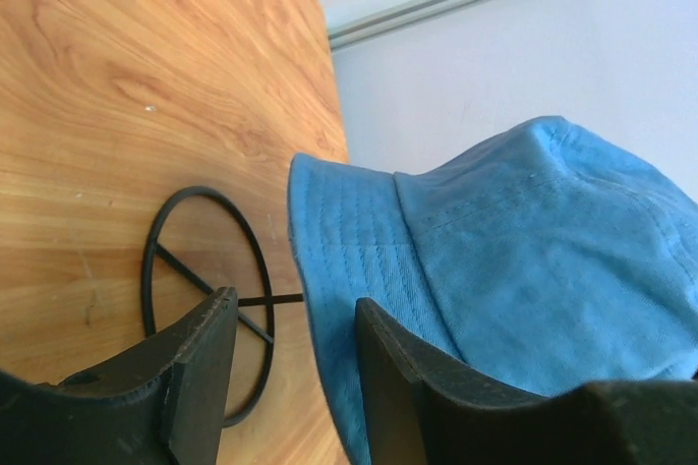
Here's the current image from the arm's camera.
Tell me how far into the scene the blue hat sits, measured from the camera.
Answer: 15.5 cm.
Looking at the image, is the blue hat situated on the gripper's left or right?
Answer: Right.
